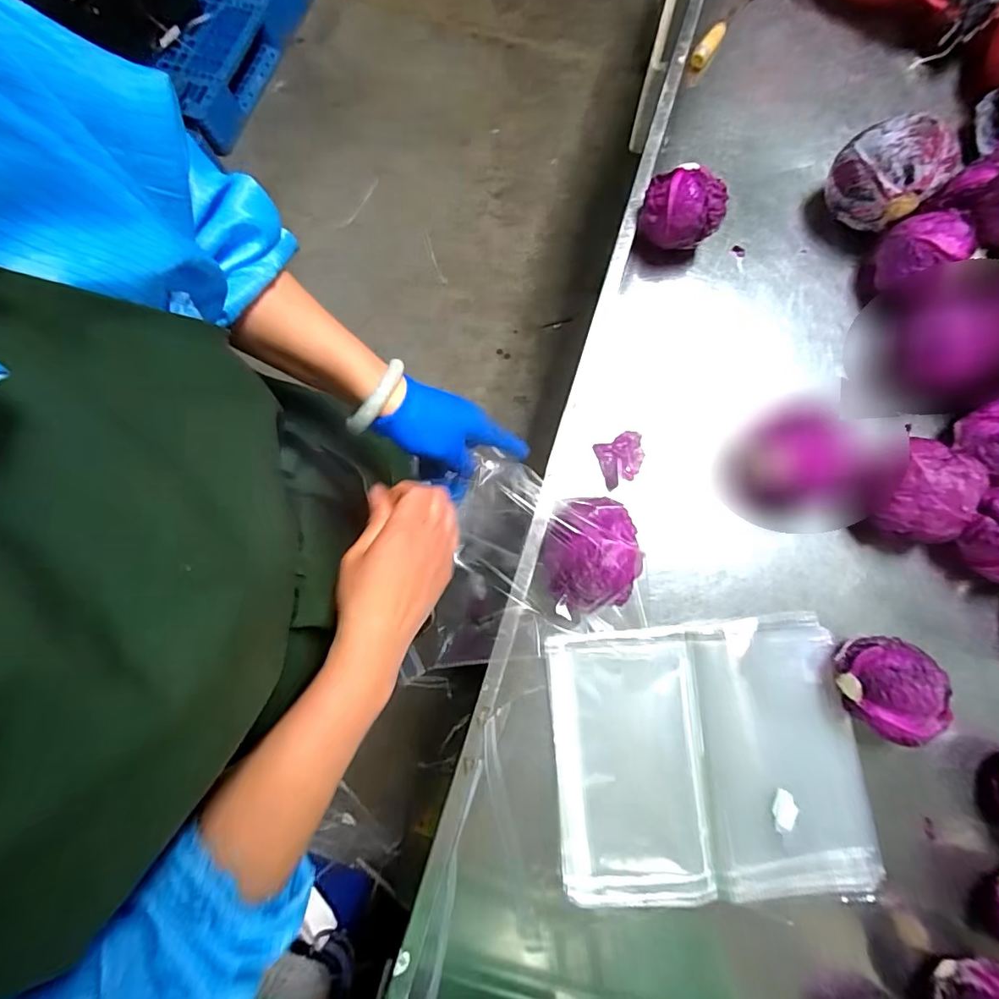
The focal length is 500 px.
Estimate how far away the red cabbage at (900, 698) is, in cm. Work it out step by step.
Edges: (837, 688), (951, 688)
True size ≈ 12.5 cm
Size in the image = 951 - 837 = 114 px
Distance from the camera = focal length × true size / size in the image = 500 × 12.5 / 114 = 54.8 cm
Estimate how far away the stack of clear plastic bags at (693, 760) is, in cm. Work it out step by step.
Edges: (555, 762), (860, 762)
True size ≈ 34.8 cm
Size in the image = 860 - 555 = 305 px
Distance from the camera = focal length × true size / size in the image = 500 × 34.8 / 305 = 57.0 cm
